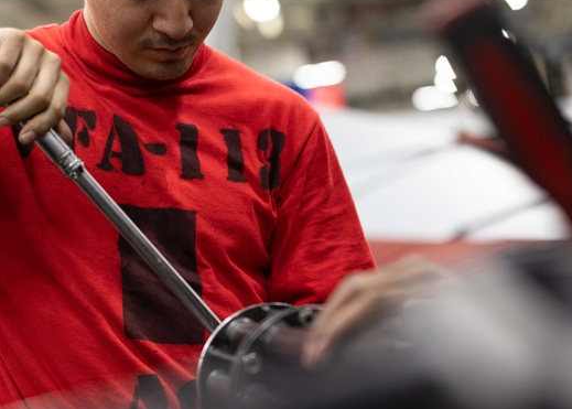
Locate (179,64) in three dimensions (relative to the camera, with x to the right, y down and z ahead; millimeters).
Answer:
(-142, -186, 1219)

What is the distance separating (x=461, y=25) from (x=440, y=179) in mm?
3937

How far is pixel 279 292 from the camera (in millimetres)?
1251

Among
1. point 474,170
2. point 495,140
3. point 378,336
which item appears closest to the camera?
point 378,336

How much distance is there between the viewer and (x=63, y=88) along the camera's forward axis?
102 centimetres

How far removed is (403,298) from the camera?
1.75 feet

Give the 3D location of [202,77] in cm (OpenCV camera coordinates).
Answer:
(-12, -18, 130)

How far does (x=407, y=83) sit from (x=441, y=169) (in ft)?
50.8

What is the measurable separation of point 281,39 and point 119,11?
1635 centimetres

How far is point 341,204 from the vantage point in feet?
4.26

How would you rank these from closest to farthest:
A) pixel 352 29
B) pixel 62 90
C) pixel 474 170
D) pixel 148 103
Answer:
pixel 62 90 < pixel 148 103 < pixel 474 170 < pixel 352 29

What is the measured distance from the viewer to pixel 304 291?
1223 millimetres

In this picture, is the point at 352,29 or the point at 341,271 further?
the point at 352,29

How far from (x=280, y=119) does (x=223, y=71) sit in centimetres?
11

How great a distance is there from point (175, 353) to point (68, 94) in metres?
0.35

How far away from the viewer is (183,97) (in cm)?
126

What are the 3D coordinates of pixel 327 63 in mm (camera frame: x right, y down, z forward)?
(740, -2522, 16646)

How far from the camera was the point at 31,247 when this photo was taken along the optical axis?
3.67 feet

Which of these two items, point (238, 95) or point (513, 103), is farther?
point (238, 95)

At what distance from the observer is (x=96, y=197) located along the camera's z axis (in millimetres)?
1055

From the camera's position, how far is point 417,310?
1.46 ft

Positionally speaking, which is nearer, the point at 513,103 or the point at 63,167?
the point at 513,103

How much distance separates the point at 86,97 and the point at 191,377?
0.39m
